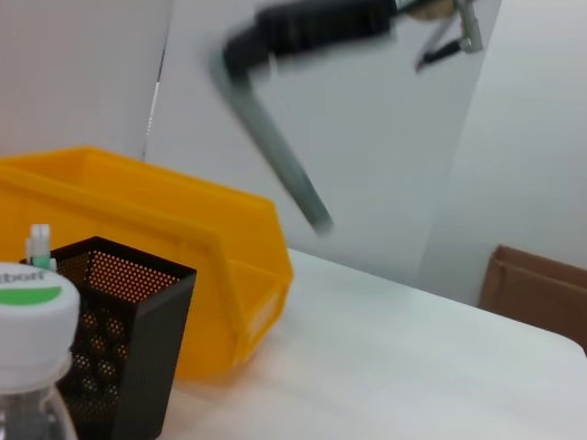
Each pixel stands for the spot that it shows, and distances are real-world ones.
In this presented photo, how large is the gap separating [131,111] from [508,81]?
207.6 centimetres

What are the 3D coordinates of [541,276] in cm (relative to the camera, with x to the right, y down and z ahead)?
(86.8, 19.9, 239.9)

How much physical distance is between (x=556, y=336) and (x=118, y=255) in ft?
1.880

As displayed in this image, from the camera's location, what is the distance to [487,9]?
0.809 meters

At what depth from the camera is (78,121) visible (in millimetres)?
737

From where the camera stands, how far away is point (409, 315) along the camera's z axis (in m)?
0.739

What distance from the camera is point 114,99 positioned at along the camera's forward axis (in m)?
0.799

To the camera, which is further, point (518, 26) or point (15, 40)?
point (518, 26)

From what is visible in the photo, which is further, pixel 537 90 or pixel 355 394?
pixel 537 90

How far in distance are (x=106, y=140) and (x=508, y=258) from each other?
2.178 m

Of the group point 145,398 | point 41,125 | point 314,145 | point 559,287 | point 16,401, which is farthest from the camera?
point 559,287

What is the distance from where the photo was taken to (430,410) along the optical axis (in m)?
0.542

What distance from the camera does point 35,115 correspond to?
2.167 ft

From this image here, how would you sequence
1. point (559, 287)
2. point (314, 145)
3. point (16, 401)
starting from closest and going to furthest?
point (16, 401) → point (314, 145) → point (559, 287)

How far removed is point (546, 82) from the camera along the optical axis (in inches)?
101.92

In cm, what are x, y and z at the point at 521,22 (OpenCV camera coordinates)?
(85.2, -73.8, 255.0)

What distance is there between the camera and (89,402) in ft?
1.158

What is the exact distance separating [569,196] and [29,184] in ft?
8.317

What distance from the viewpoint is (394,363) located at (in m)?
0.611

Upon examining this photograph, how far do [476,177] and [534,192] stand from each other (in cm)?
22.7

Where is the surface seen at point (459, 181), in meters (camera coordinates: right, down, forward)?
(0.668, -0.158, 2.740)

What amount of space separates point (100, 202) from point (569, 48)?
8.072ft

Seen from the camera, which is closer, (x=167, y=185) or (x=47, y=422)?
(x=47, y=422)
